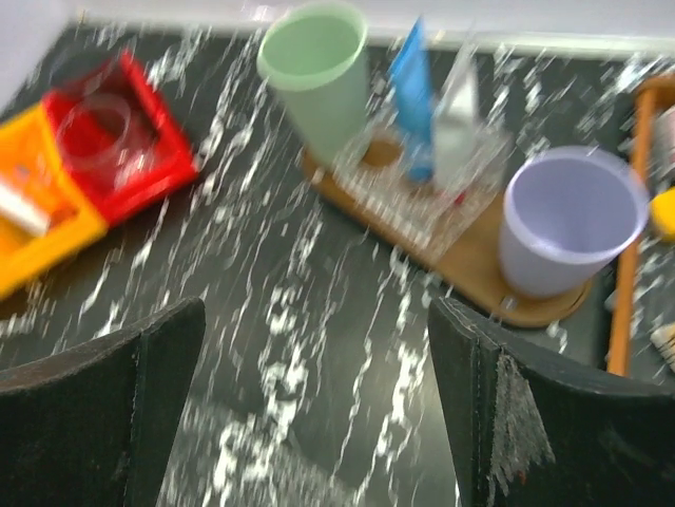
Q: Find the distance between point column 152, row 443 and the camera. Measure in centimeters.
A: 10.4
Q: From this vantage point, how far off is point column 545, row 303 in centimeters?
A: 32.4
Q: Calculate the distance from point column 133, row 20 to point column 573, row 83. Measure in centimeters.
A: 63.2
